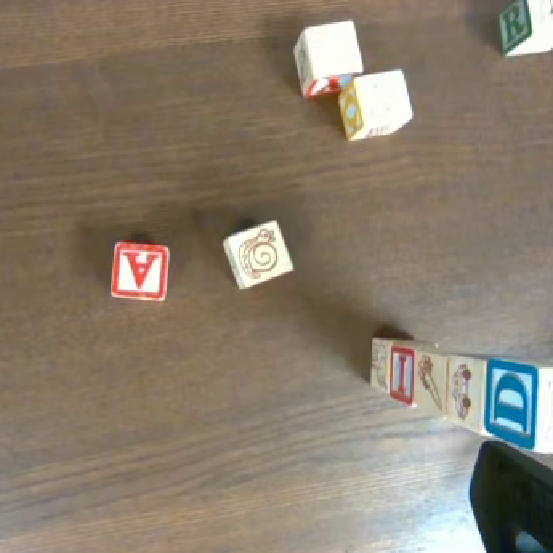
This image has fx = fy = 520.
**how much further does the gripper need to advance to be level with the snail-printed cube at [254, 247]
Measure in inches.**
~8.0 inches

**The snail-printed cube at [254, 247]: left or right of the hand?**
Right

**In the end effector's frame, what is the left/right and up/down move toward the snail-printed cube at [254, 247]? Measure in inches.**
Right by 0.8 inches / down by 1.4 inches

